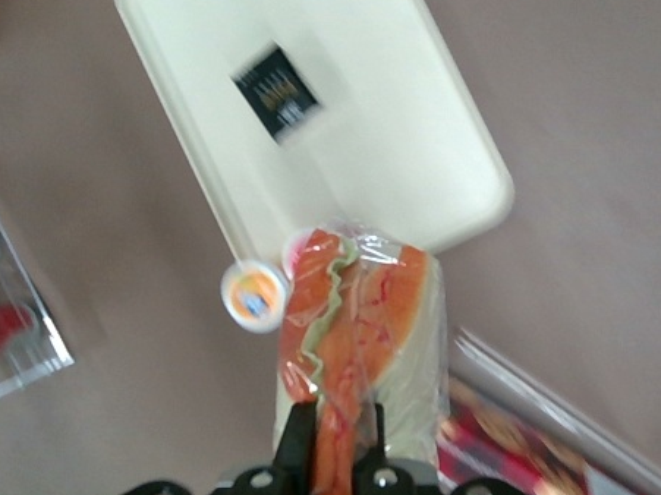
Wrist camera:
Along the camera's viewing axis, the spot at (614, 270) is 47.1 centimetres out.
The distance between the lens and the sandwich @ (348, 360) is 17.0 centimetres.
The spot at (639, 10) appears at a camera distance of 44.6 centimetres.
